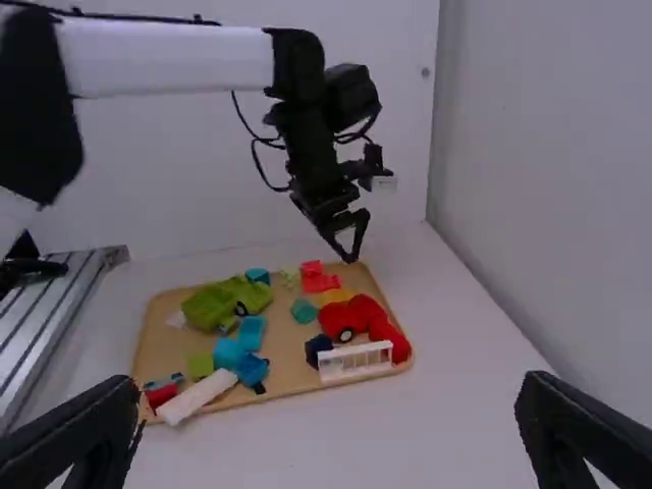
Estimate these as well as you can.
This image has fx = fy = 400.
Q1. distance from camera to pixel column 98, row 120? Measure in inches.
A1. Somewhere near 26.2 inches.

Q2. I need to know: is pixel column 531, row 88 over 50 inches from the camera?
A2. no

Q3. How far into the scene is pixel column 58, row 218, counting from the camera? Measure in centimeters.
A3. Somewhere near 73.7 centimeters.

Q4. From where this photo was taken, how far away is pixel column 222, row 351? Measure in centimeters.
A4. Roughly 52.7 centimeters.

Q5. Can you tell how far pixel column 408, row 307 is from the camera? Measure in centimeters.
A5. It's 63.6 centimeters away.

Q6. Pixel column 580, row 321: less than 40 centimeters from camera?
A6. no

